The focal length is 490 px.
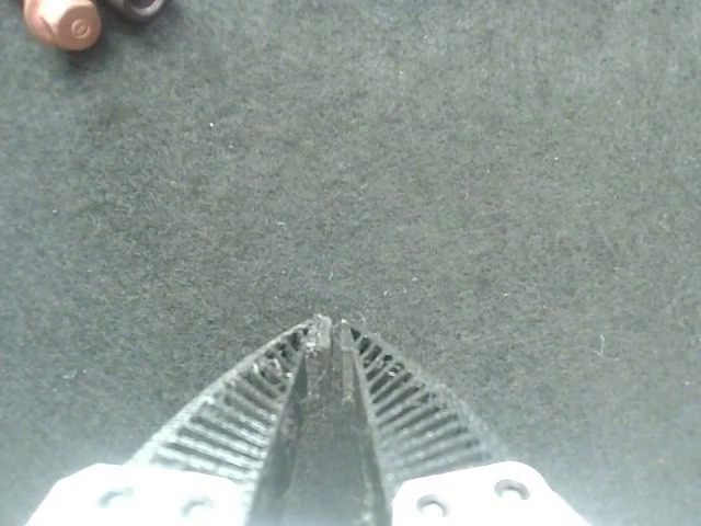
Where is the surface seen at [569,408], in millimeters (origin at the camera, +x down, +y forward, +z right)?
(40, 137, 57)

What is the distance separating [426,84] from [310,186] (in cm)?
4.7

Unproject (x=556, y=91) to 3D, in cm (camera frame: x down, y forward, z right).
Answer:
(-5.1, 14.7, 5.8)

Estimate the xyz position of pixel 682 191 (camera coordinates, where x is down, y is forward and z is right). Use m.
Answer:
(-0.021, 0.143, 0.092)

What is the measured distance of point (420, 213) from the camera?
0.475ft

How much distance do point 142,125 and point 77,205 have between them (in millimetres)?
31

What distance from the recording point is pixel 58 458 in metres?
0.141

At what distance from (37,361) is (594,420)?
0.159m

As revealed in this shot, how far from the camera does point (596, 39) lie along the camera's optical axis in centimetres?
14.8

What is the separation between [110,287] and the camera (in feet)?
0.479

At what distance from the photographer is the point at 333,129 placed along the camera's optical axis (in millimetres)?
149

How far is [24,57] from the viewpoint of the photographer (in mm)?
155

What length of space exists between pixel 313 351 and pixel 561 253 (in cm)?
7.6

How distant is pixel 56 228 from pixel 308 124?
82 mm

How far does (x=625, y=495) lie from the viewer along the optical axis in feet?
0.438

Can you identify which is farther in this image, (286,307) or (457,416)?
(286,307)

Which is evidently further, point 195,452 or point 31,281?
point 31,281

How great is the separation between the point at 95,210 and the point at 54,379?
50 mm

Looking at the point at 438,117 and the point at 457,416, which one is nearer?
the point at 457,416

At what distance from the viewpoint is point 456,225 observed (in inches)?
5.67

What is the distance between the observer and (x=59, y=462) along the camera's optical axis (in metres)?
0.141
